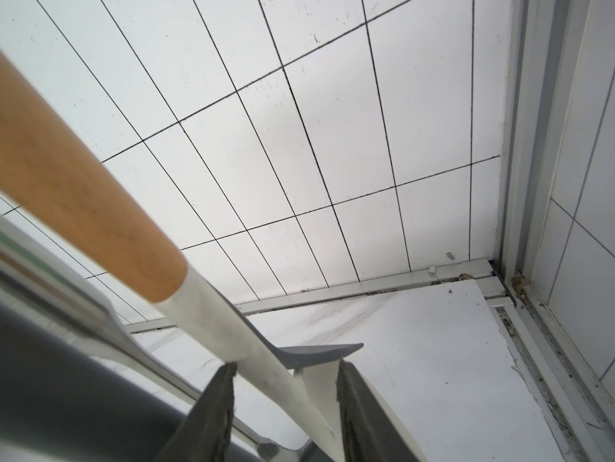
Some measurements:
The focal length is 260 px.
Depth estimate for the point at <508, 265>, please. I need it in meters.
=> Approx. 0.350 meters.
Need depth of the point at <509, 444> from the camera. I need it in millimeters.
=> Approx. 238 millimeters.
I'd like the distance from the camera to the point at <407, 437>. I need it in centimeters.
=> Approx. 24.4 centimeters.
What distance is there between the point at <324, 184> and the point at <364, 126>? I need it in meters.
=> Approx. 0.076 meters.
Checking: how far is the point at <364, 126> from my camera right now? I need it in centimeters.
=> Approx. 27.5 centimeters.
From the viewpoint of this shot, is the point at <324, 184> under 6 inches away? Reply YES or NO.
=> NO.
